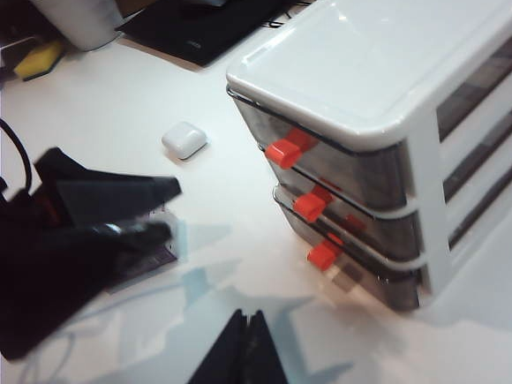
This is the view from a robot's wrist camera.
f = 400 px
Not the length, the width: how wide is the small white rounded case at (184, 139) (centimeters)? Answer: About 4.1 cm.
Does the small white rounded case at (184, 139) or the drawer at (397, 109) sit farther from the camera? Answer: The small white rounded case.
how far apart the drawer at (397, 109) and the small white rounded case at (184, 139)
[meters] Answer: About 0.340 m.
